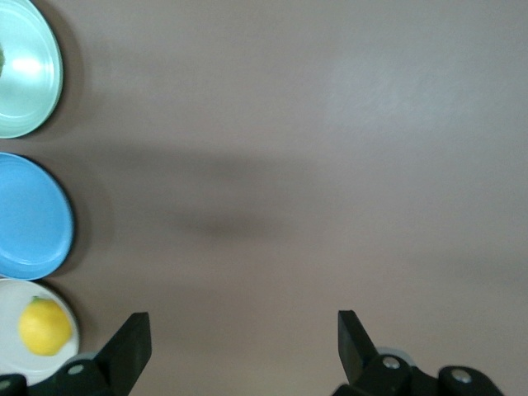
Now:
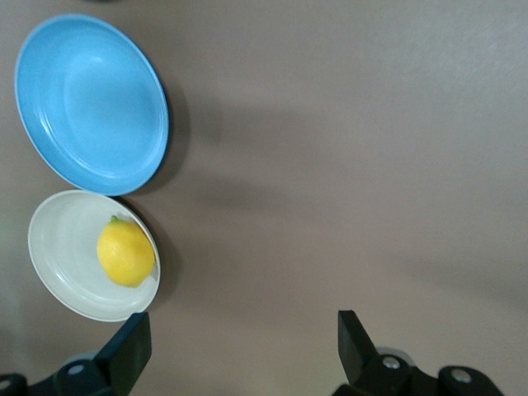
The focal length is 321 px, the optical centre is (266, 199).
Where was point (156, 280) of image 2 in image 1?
[74, 344]
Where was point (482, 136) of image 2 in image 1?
[290, 209]
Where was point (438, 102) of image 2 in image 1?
[256, 189]
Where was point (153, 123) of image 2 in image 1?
[62, 219]
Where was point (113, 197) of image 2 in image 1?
[34, 281]
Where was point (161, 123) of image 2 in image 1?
[67, 219]
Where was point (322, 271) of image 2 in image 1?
[207, 319]
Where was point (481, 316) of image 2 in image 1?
[327, 340]
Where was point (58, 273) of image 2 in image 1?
out of view
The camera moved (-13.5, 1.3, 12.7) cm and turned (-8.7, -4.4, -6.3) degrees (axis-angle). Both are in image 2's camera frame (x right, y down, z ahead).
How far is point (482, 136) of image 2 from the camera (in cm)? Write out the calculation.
In image 1: (290, 209)
Lens distortion: small
Without the rotation = (290, 209) rotated by (8.7, 4.4, 6.3) degrees = (317, 164)
Shift in x = 317 - 482 = -165 px
Pixels from centre = 317 - 266 = 51 px
Depth = (focal length × move right - pixels from centre × move ahead) / shift = (321 × (-13.5) - 51 × 12.7) / (-165) = (-4333.5 - 647.7) / (-165) = -4981.2 / (-165) = 30.2 cm
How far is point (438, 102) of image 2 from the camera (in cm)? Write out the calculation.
In image 1: (256, 189)
Lens distortion: small
Without the rotation = (256, 189) rotated by (8.7, 4.4, 6.3) degrees = (285, 140)
Shift in x = 285 - 438 = -153 px
Pixels from centre = 285 - 266 = 19 px
Depth = (focal length × move right - pixels from centre × move ahead) / shift = (321 × (-13.5) - 19 × 12.7) / (-153) = (-4333.5 - 241.3) / (-153) = -4574.8 / (-153) = 29.9 cm
